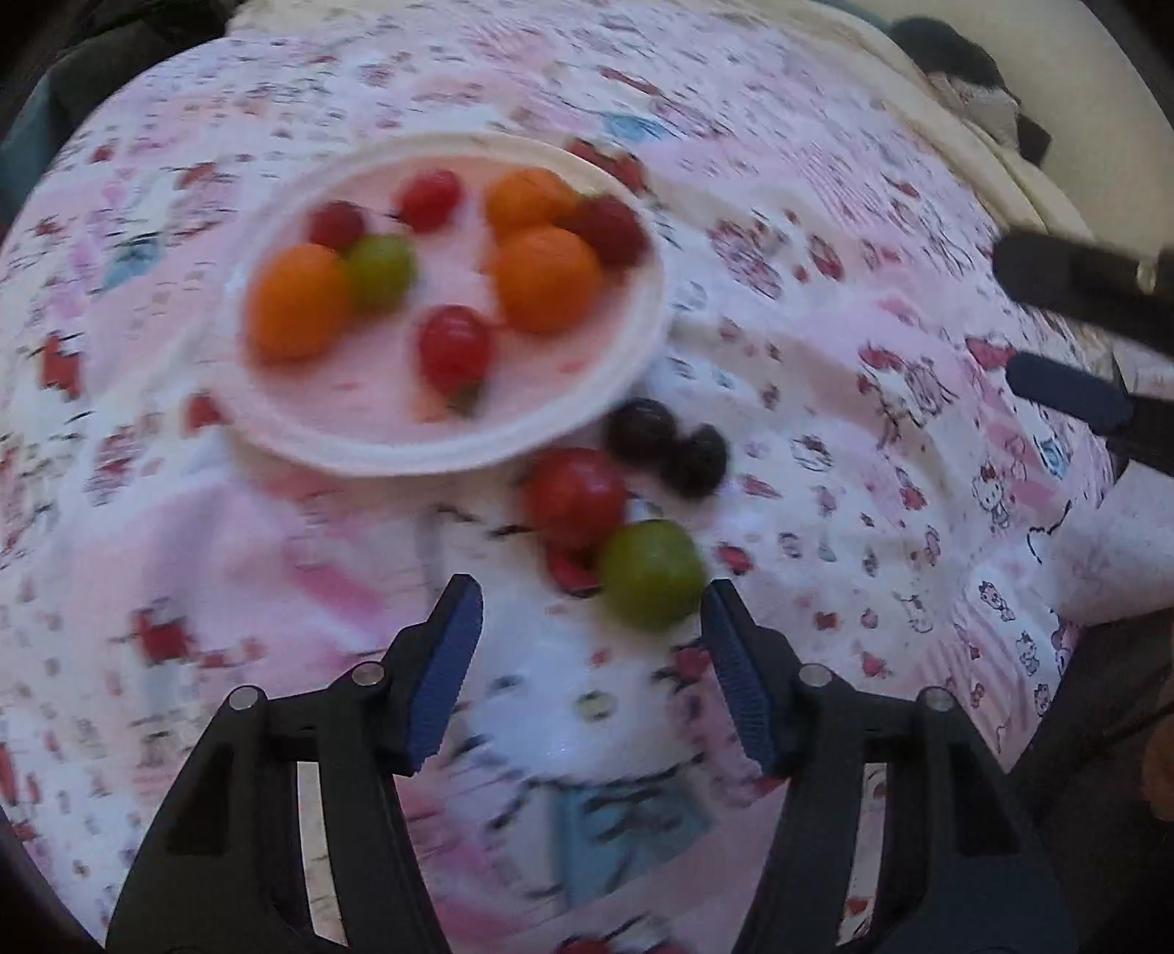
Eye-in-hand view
Q: Is the green fruit at pixel 651,574 narrow enough for gripper fingers that max out at 0.015 m?
[a] No
[b] Yes
A: [a] No
Q: where is the green fruit at pixel 651,574 relative to the white plate at pixel 632,346 in camera left/right, up/down, forward/back terms?
[a] right by 0.002 m / up by 0.074 m / back by 0.035 m
[b] right by 0.002 m / down by 0.074 m / back by 0.035 m
A: [b] right by 0.002 m / down by 0.074 m / back by 0.035 m
Q: What 3D move in camera directions (left/right, up/down, forward/back) takes the white plate at pixel 632,346 to the position of the red fruit at pixel 577,500?
[a] left by 0.019 m / up by 0.053 m / back by 0.024 m
[b] left by 0.019 m / down by 0.053 m / back by 0.024 m
A: [b] left by 0.019 m / down by 0.053 m / back by 0.024 m
